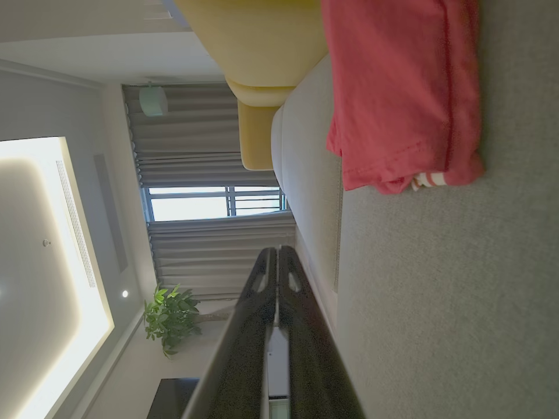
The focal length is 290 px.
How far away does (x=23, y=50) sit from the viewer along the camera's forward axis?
1751 mm

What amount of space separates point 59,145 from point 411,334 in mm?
3121

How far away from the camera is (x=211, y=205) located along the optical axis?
3.985 meters

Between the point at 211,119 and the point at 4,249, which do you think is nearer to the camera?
the point at 4,249

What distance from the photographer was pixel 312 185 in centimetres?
71.3

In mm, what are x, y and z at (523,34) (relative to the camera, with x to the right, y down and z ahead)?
(105, -75, 125)

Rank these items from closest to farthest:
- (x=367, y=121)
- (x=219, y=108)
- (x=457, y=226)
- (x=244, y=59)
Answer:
(x=457, y=226) → (x=367, y=121) → (x=244, y=59) → (x=219, y=108)

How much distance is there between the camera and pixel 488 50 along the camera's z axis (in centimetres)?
14.3

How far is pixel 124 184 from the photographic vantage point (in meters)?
3.616

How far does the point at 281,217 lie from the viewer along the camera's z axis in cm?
404.0

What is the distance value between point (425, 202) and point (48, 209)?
9.551 ft

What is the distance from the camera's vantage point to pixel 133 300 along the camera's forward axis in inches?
148.82

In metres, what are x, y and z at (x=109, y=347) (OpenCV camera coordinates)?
(-1.963, 1.583, 3.123)

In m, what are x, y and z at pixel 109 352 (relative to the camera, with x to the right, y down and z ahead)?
(-1.954, 1.642, 3.101)

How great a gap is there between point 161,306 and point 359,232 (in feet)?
11.809

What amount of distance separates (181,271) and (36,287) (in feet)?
6.827

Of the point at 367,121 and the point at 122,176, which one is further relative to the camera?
the point at 122,176

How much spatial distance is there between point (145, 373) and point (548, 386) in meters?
3.670

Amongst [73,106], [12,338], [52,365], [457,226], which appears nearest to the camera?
[457,226]

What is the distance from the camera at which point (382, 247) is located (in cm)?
25.3

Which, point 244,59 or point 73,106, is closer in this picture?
point 244,59

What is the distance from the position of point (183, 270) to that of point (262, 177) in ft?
5.879

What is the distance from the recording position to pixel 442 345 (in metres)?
0.173
